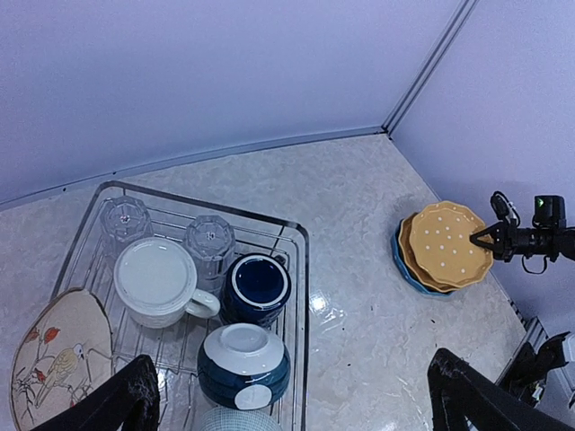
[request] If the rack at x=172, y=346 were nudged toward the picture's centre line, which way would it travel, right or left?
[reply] right
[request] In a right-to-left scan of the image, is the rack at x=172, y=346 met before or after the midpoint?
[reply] after
